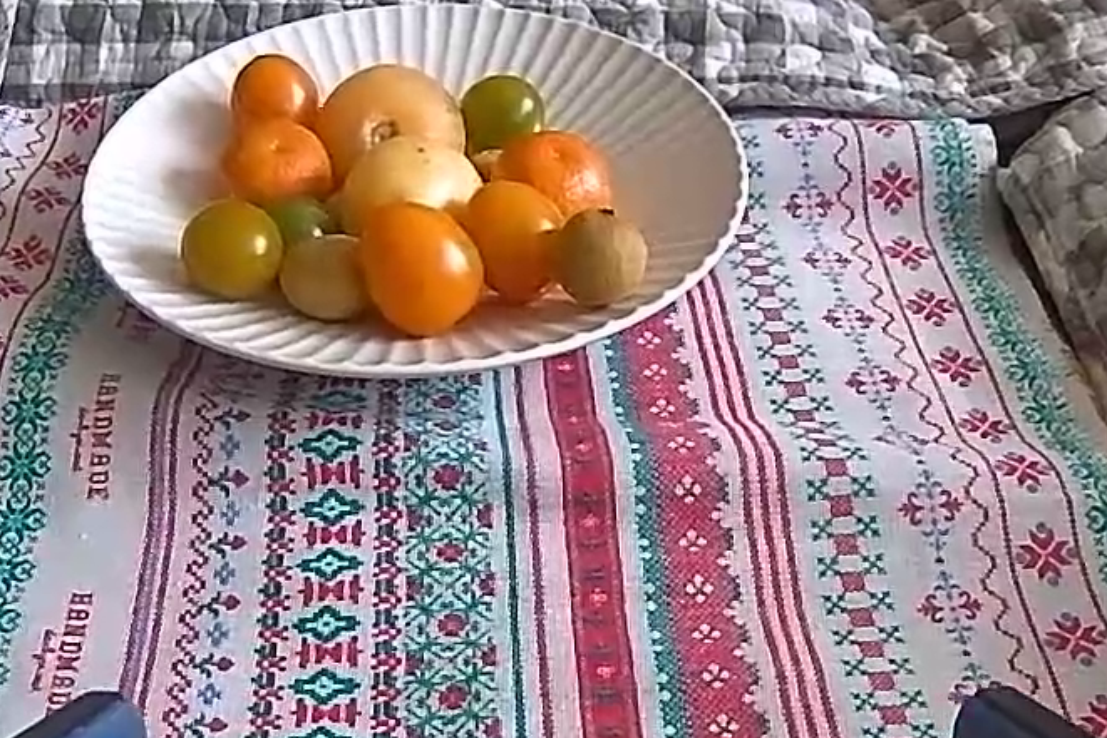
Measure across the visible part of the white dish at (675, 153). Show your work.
Actual size ≈ 20.8 cm
Opposite edges: (84, 191), (742, 191)
Size in the image = 742 − 84 = 658 px
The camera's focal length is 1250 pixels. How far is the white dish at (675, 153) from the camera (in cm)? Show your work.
Depth = focal length × actual size ÷ size in the image = 1250 × 20.8 ÷ 658 = 39.5 cm
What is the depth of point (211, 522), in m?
0.33
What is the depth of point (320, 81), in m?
0.45
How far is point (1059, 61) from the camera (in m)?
0.44
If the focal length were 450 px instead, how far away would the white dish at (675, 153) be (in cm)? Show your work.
Depth = focal length × actual size ÷ size in the image = 450 × 20.8 ÷ 658 = 14.2 cm
